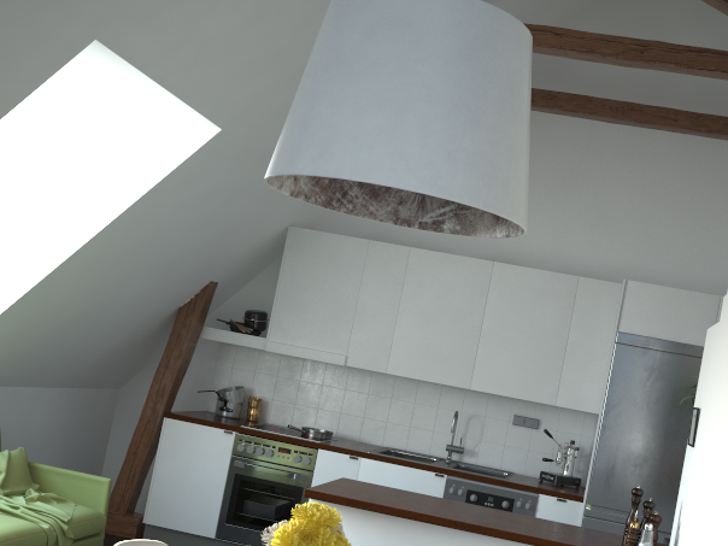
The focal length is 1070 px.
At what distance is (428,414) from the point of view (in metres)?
7.82

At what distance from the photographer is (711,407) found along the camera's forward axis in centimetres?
430

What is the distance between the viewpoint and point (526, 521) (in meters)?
5.06

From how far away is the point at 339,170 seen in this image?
2.51 m

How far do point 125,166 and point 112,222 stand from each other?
304 mm

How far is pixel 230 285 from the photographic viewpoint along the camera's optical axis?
8.01 m

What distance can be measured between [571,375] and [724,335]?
2914mm

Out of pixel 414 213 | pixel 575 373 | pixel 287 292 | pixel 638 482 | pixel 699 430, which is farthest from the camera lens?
pixel 287 292

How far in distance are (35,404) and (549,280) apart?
11.5ft

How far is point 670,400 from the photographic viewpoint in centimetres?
672

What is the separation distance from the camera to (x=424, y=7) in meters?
2.58

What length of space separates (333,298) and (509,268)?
126 cm

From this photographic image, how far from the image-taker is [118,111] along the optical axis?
586cm

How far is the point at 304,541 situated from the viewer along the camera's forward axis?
274cm

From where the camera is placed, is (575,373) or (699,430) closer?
(699,430)

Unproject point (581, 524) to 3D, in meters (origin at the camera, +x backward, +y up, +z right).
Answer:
(-6.76, -1.63, 1.40)

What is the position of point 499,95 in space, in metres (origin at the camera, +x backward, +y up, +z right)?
(-2.61, 0.43, 0.33)

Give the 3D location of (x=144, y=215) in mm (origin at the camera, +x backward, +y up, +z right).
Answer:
(-6033, 315, -1203)

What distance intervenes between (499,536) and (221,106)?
8.41 feet

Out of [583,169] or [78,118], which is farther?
[583,169]

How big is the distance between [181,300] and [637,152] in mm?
3440

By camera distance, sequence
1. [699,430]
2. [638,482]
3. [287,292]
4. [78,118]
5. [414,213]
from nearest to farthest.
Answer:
[414,213], [699,430], [78,118], [638,482], [287,292]

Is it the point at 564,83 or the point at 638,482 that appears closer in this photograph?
the point at 638,482
